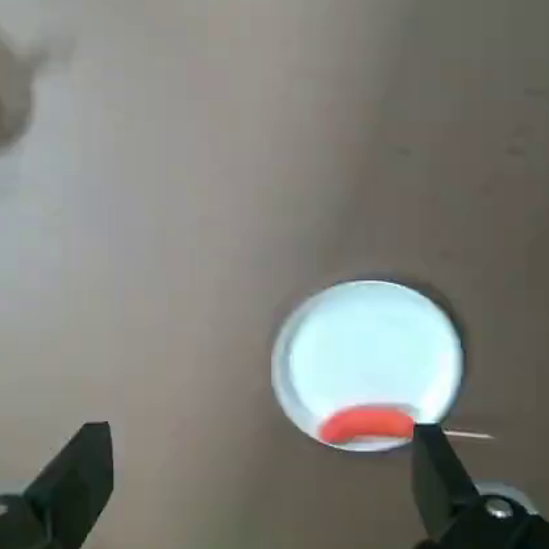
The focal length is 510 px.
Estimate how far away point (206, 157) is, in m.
0.482
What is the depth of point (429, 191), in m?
0.490
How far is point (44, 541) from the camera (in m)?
0.081
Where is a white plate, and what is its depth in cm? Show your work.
Position in the image: (366, 342)
Edge pixels: (273, 372), (459, 340)
Apparent span = sqrt((459 - 273)^2 + (372 - 340)^2) = 189 px
Physical span ≈ 18.7 cm
Distance = focal length * physical span / apparent span = 510 * 18.7 / 189 = 50.5 cm
